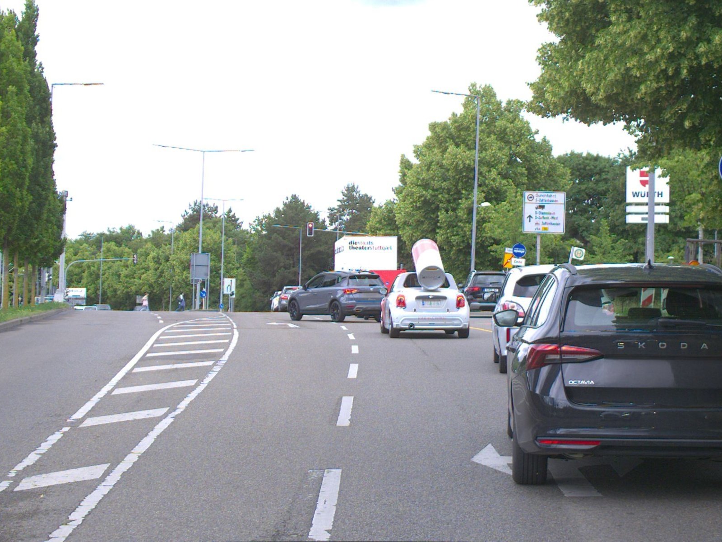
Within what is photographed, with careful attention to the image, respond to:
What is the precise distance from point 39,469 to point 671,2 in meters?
13.4

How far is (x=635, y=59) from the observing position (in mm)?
22241

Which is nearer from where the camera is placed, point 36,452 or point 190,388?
point 36,452

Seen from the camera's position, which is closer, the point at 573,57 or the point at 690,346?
the point at 690,346

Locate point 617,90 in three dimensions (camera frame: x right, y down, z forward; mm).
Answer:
(3654, -2557, 22120)

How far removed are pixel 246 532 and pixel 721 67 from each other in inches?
580

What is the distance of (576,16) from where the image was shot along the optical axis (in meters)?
24.0

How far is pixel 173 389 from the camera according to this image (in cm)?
1815

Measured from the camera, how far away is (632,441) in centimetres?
892

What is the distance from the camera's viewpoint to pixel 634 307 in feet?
30.0

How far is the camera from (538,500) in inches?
386

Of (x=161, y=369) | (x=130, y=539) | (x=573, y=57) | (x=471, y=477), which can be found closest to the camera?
(x=130, y=539)

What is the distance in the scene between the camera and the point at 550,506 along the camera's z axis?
952cm

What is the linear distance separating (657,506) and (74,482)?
3.86m

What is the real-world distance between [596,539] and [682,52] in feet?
44.7

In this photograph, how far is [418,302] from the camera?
32479 millimetres

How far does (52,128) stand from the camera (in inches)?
2041

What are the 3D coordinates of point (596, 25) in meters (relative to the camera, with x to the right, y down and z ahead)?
(3.67, -3.79, 24.16)

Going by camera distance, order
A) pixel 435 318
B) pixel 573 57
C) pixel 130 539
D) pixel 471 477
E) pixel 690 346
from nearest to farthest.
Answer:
1. pixel 130 539
2. pixel 690 346
3. pixel 471 477
4. pixel 573 57
5. pixel 435 318

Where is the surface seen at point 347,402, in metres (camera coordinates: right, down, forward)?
(-0.14, 1.38, 16.32)

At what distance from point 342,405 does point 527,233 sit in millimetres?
56738

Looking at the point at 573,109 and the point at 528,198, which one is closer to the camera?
the point at 573,109

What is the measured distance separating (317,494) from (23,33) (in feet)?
147
